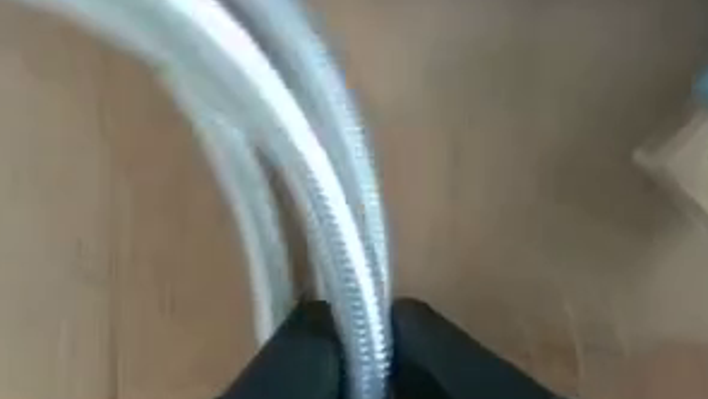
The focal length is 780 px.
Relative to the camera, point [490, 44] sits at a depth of 11.0 centimeters.
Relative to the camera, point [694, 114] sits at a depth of 10.6 centimeters.
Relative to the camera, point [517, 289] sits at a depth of 11.1 centimeters.
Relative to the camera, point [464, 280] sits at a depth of 11.2 centimeters.
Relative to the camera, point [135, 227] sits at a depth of 11.9 centimeters.
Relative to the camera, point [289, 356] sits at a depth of 8.7 centimeters.
